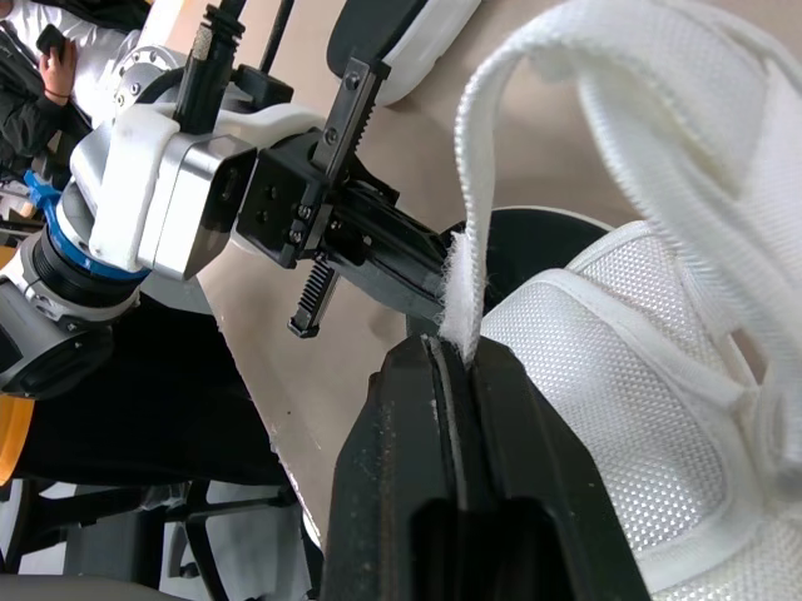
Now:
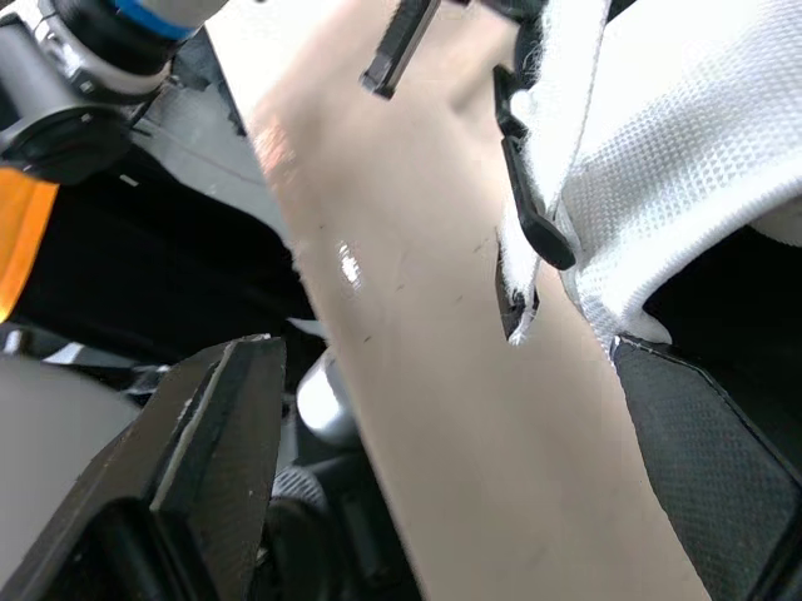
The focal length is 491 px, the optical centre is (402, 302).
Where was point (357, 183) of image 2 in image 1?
[312, 370]
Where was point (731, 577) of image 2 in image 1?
on the gripper
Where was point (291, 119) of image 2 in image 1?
[248, 302]
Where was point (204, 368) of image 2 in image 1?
on the gripper
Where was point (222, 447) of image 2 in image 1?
on the gripper
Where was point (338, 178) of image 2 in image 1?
[296, 364]
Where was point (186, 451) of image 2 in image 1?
on the gripper
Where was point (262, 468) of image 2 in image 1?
on the gripper
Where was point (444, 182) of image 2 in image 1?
hidden
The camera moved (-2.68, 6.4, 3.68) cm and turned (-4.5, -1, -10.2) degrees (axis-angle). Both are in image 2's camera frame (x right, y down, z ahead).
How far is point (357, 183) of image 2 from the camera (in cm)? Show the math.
Same point in image 1: (312, 370)
Lens distortion: small
Corrected for the turn = (312, 370) rotated by (4.5, 1, 10.2) degrees = (314, 315)
Parallax in y = 315 - 183 = 132 px
Pixels from centre = 315 - 302 = 13 px
Depth = (focal length * move down - pixels from centre * move ahead) / parallax = (491 * 6.4 - 13 * 3.68) / 132 = (3142.4 - 47.84) / 132 = 3094.56 / 132 = 23.4 cm
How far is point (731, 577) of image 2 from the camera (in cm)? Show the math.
Same point in image 1: it moves with the camera, so can't triangulate
Depth by eye: about 6.5 cm
